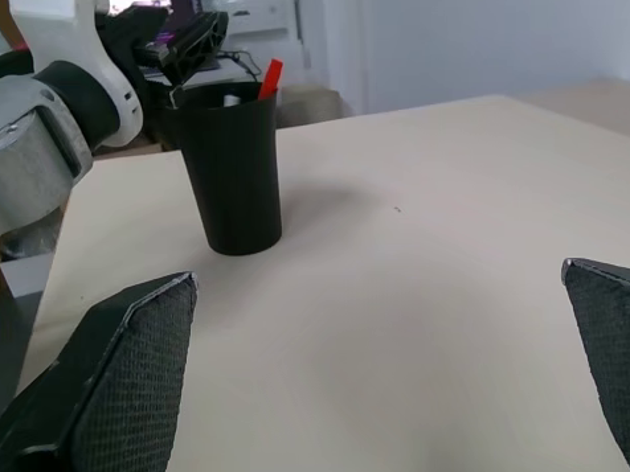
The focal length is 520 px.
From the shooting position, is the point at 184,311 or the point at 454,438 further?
the point at 454,438

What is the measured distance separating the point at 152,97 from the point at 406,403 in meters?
0.224

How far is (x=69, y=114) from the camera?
0.263m

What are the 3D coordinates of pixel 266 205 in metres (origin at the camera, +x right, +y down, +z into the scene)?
(-0.035, -0.022, 0.380)

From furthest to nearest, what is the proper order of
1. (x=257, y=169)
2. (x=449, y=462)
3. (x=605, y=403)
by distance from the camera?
1. (x=257, y=169)
2. (x=449, y=462)
3. (x=605, y=403)

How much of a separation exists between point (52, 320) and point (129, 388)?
12.09 inches

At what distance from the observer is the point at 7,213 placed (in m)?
0.247

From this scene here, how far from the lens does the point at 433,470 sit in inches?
8.18

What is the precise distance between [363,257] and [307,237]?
0.180 ft

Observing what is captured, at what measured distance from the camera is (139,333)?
7.4cm

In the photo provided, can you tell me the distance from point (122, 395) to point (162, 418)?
0.58 inches

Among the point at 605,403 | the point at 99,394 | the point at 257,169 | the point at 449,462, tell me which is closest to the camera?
the point at 99,394

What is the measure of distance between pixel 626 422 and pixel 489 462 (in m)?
0.147

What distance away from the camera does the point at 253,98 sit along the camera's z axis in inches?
15.48

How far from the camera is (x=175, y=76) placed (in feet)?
1.012

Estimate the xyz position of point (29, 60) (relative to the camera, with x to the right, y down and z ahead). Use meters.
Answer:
(-0.165, -0.102, 0.305)

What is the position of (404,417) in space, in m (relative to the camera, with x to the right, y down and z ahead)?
(0.041, 0.084, 0.235)

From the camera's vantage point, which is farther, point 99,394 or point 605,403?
point 605,403

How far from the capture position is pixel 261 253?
39.0cm

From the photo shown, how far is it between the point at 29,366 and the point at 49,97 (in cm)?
15.1

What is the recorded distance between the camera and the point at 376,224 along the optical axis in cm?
41.2

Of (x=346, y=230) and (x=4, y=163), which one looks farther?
(x=346, y=230)

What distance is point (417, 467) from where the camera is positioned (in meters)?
0.210
